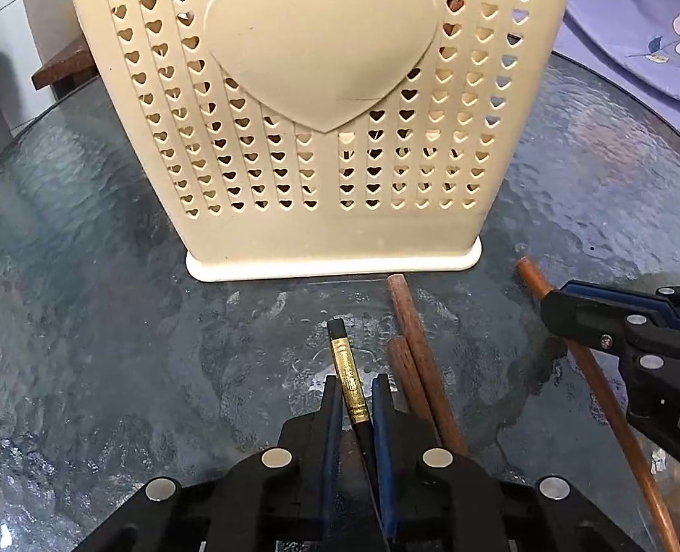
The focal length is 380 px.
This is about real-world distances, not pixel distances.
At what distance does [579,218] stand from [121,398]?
24.6 cm

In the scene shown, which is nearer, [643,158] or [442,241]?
[442,241]

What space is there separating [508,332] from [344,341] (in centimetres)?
6.7

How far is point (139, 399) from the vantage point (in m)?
0.13

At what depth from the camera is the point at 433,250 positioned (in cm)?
15.4

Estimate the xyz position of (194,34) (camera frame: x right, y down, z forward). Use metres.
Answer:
(-0.037, -0.061, 0.076)

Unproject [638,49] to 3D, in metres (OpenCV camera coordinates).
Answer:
(0.562, -0.447, 0.456)

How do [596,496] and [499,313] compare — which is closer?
[596,496]

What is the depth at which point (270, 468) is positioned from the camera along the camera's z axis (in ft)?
0.24

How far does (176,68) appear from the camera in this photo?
0.273 feet

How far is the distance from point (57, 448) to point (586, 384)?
0.22m

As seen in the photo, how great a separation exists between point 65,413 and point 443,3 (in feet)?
0.64

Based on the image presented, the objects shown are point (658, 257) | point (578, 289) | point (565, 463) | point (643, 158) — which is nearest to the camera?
point (565, 463)

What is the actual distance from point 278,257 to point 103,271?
98 mm

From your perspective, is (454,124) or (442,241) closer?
(454,124)

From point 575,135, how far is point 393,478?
28.8 centimetres

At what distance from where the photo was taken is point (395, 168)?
120 millimetres

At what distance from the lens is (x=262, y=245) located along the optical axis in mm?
148

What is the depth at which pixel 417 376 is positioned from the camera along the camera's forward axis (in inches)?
5.13

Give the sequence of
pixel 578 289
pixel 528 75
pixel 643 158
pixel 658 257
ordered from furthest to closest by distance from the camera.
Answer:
pixel 643 158, pixel 658 257, pixel 578 289, pixel 528 75

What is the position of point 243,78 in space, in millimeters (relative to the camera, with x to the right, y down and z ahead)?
(-26, -52, 88)

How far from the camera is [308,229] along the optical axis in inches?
5.54

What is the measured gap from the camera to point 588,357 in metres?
0.13
